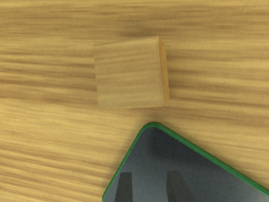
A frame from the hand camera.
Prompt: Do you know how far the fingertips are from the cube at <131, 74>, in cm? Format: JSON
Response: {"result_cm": 5.3}

